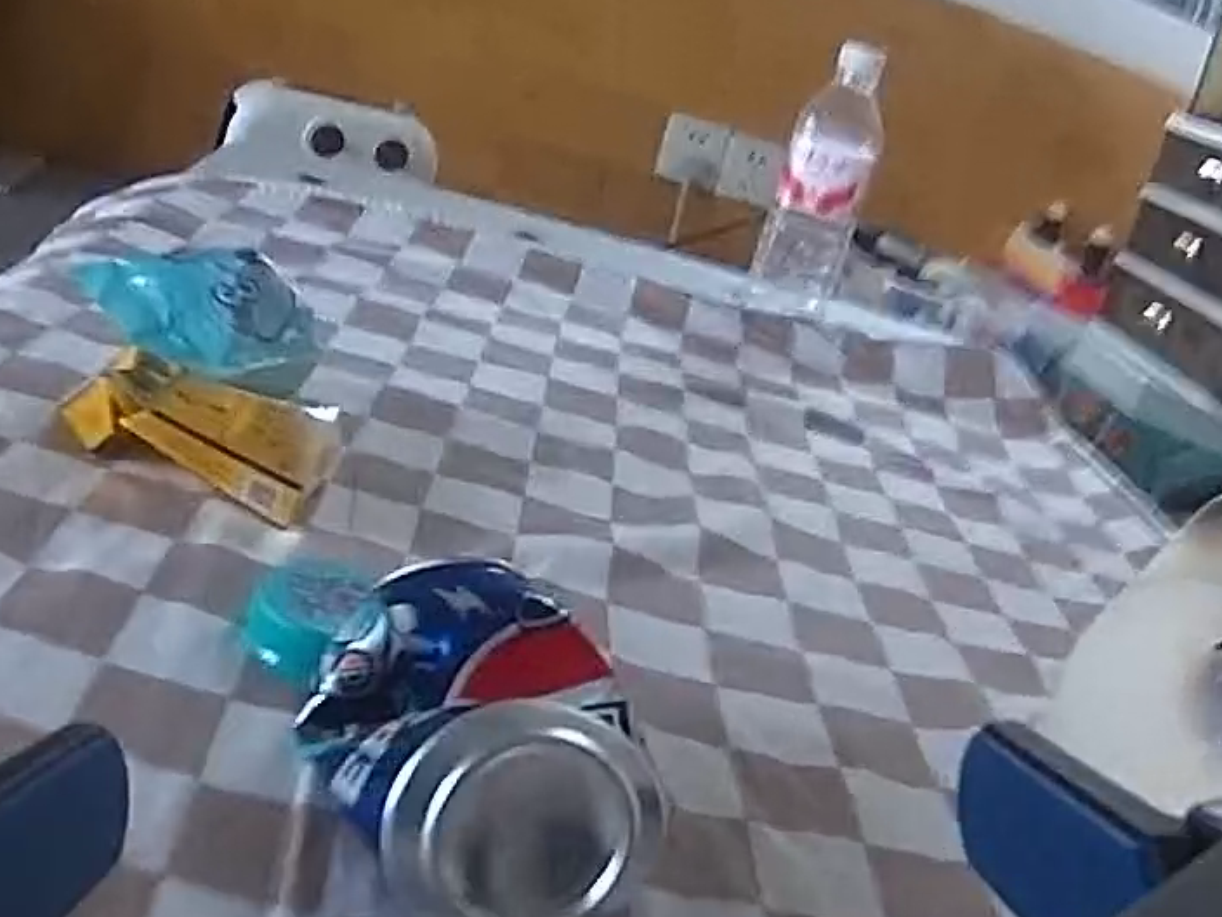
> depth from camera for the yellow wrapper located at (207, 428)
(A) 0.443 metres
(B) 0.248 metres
(A) 0.443 metres
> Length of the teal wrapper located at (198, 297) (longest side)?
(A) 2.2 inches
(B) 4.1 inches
(B) 4.1 inches
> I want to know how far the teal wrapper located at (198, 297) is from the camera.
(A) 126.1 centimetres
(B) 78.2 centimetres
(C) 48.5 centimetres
(C) 48.5 centimetres
